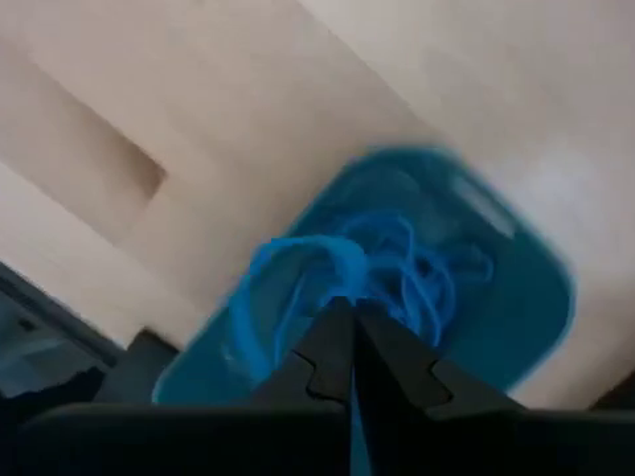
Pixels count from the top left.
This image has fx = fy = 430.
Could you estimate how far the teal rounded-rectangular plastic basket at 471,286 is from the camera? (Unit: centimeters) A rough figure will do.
Close to 20 centimeters.
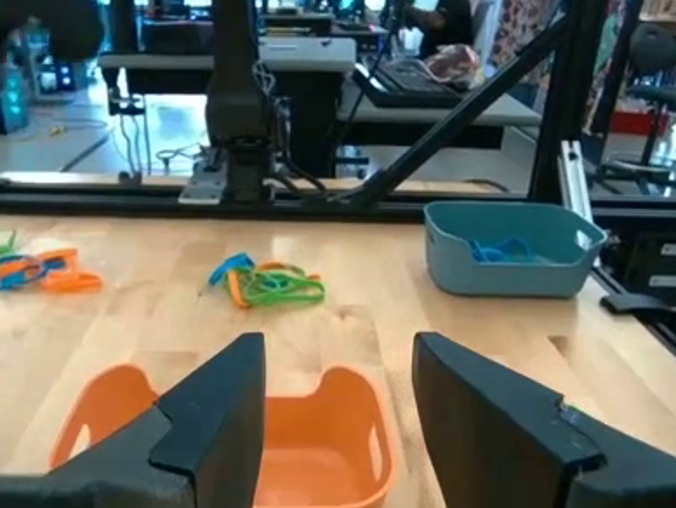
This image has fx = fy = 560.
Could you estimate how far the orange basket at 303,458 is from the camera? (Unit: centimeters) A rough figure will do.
Close to 32 centimeters.
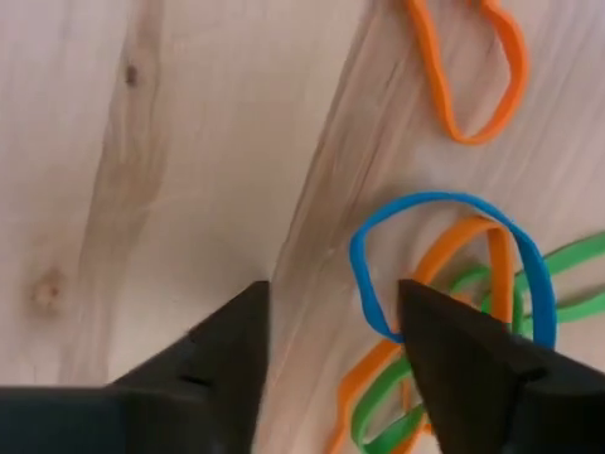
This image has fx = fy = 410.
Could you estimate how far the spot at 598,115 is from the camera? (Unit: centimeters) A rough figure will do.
Close to 12 centimeters.
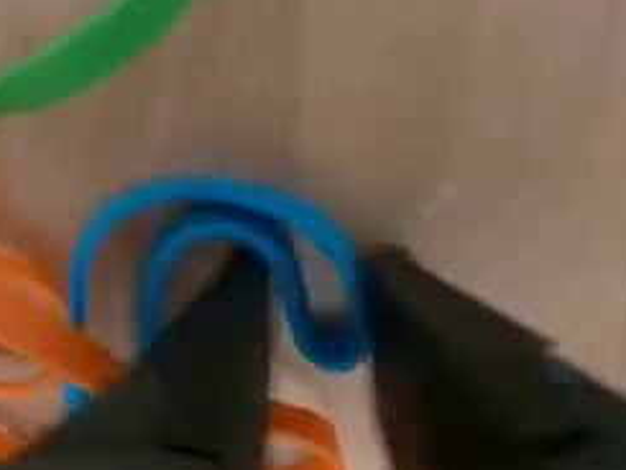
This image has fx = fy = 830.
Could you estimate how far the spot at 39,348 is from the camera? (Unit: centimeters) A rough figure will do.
Close to 10 centimeters.
